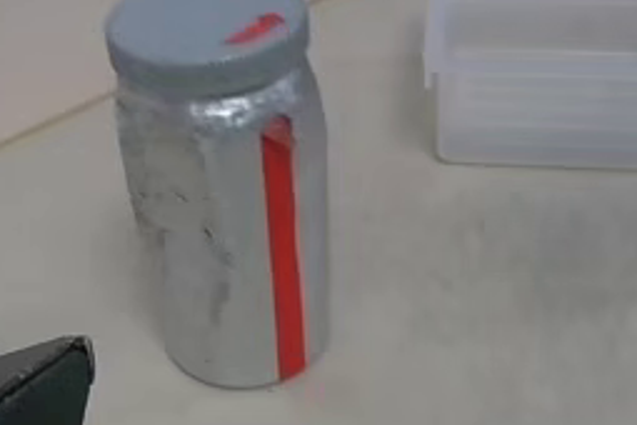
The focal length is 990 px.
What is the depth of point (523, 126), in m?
0.34
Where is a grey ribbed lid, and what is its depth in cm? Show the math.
Pixel: (206, 31)
Opposite edges: (106, 35), (308, 35)
Apparent size = 308 − 106 = 202 px
Physical size ≈ 4.5 cm
Depth = focal length × physical size ÷ apparent size = 990 × 4.5 ÷ 202 = 22.1 cm
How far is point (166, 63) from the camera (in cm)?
21.4
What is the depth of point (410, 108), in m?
0.37
